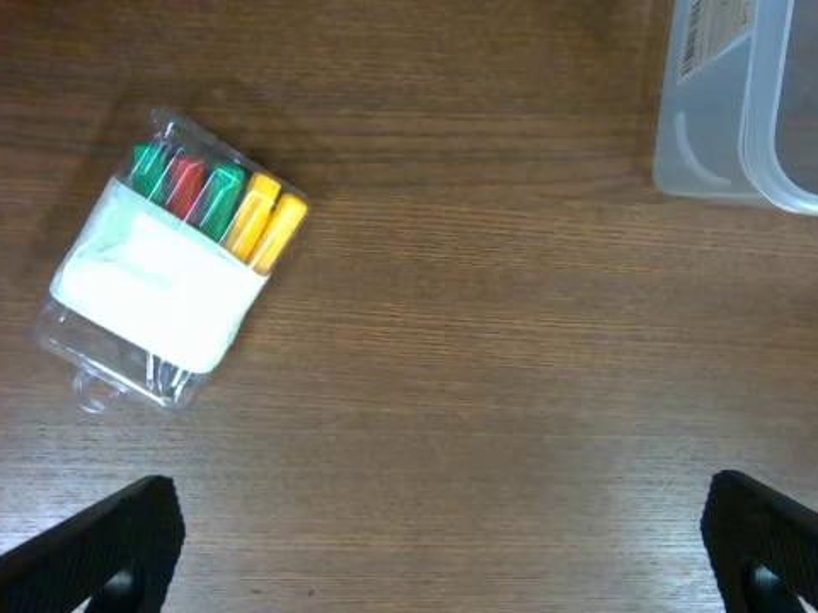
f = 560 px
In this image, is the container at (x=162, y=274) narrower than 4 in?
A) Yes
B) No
A)
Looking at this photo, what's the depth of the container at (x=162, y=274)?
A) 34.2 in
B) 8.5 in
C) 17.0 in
B)
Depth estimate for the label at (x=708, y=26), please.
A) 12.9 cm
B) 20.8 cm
B)
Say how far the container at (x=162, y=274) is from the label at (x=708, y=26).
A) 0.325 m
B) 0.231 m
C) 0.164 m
B)
